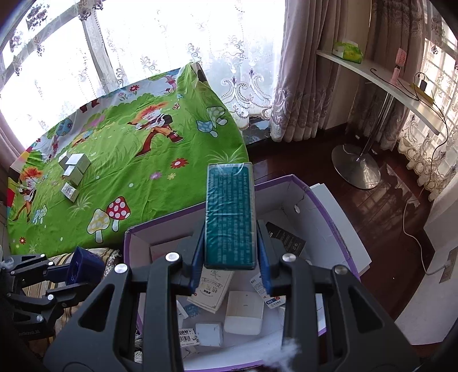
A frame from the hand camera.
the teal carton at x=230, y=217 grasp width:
3 cm
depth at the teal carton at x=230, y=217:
10 cm
